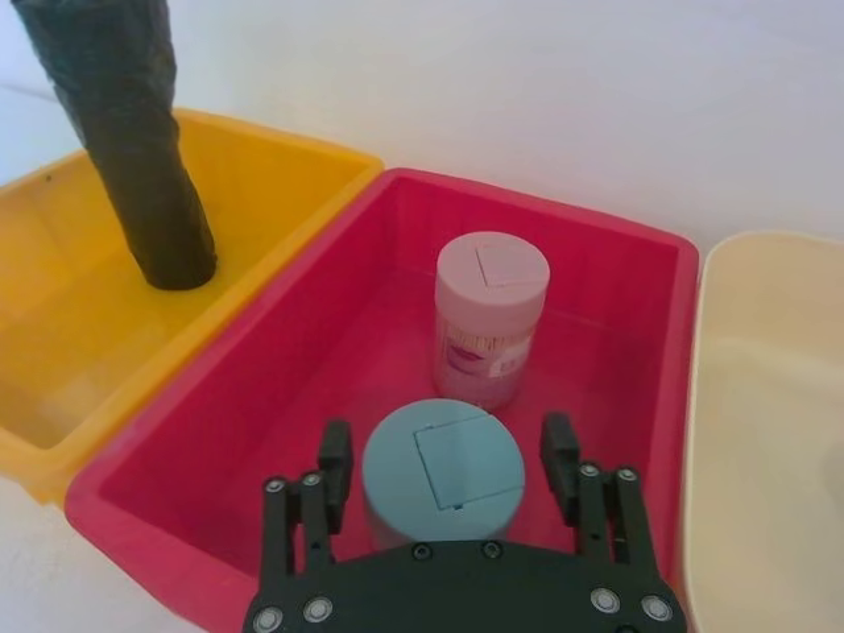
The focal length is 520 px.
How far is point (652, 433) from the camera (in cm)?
18.9
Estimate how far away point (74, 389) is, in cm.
30.0
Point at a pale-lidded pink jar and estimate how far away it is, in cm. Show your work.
Location: (493, 276)
Endpoints: (436, 308), (534, 330)
Size in the image = sqrt((534 - 436)^2 + (330 - 308)^2) = 100 px
Actual size ≈ 4.8 cm
Depth = focal length * actual size / size in the image = 520 * 4.8 / 100 = 25.0 cm
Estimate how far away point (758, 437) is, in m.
0.274
